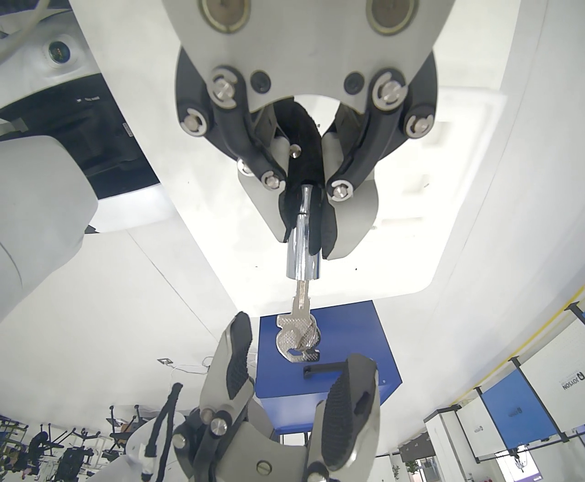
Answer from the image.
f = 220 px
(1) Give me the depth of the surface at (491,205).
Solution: 123.4 centimetres
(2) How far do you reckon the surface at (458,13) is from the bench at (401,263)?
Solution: 49.8 centimetres
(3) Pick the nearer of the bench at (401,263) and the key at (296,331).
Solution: The key
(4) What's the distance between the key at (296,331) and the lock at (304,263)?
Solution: 4.6 centimetres
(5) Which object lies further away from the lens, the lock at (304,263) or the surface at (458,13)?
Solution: The surface at (458,13)
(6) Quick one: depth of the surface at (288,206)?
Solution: 10.8 centimetres
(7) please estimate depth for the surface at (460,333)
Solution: 227.0 centimetres
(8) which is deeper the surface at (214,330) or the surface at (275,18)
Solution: The surface at (214,330)
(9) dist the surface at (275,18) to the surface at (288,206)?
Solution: 7.1 centimetres
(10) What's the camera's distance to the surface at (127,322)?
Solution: 167.8 centimetres
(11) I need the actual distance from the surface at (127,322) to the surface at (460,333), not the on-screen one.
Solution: 317.5 centimetres
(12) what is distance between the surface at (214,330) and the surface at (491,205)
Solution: 217.5 centimetres
